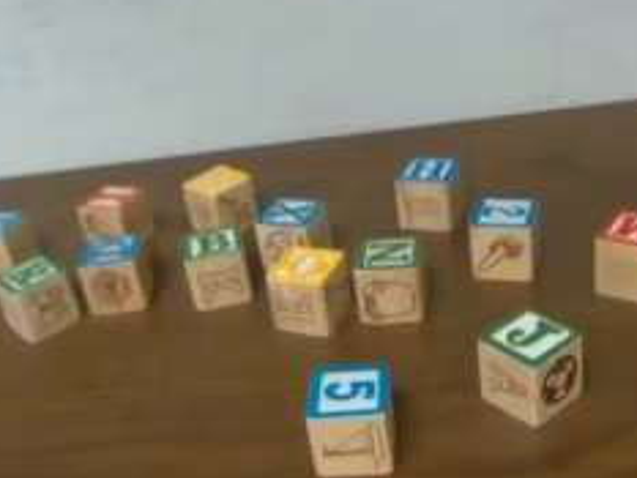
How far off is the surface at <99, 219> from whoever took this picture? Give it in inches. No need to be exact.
I'd say 20 in.
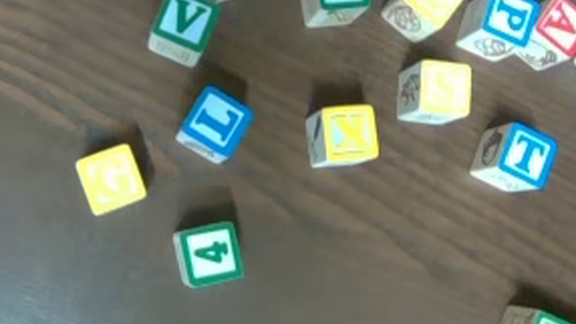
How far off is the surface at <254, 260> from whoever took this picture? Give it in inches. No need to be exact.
I'd say 15 in.
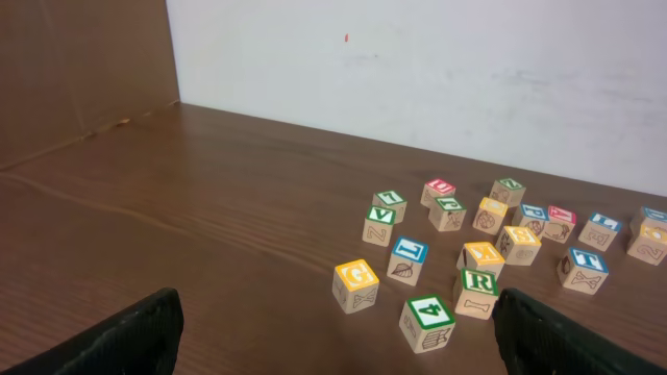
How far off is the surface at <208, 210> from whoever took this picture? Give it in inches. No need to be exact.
I'd say 16 in.
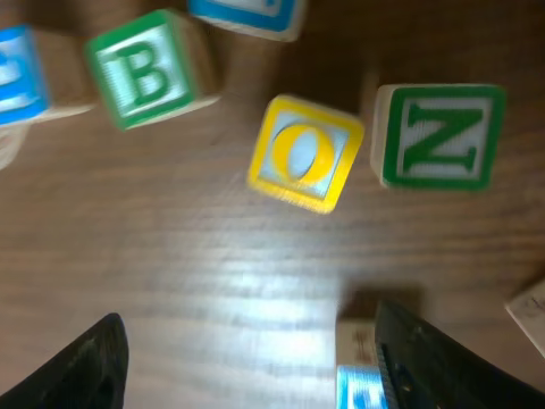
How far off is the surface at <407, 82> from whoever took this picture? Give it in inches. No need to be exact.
I'd say 5 in.
